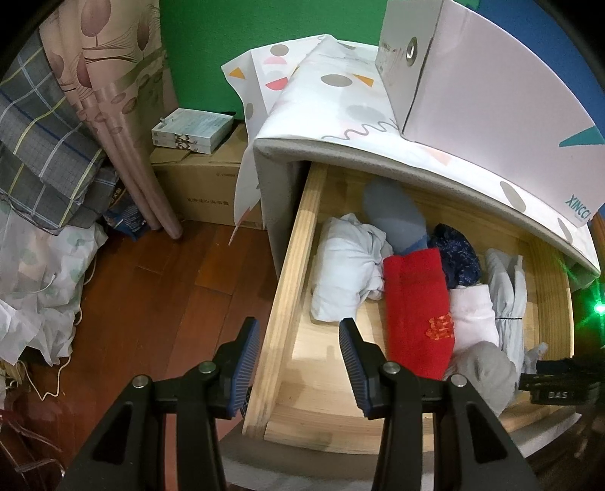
Prompt: The spot at x=191, y=433: more than 20mm from the lens or not? Yes or no?
Response: yes

Prompt: From where the camera stands, is the spot at x=278, y=161 or the spot at x=459, y=306 closer?
Response: the spot at x=278, y=161

Prompt: Who's farther from the camera here, the spot at x=191, y=303 or the spot at x=366, y=428?
Response: the spot at x=191, y=303

Prompt: How much distance lies between the spot at x=168, y=262 and the spot at x=278, y=161, point to point? I need it in millimetres. No need to be exact.
Response: 576mm

Prompt: From this vantage point, how far off is the spot at x=178, y=99? I need it in millimetres. No need to be exact.
Response: 455mm

Prompt: Quick one: depth of the spot at x=168, y=262? I need it in millimetres. No need to be exact.
Response: 595mm

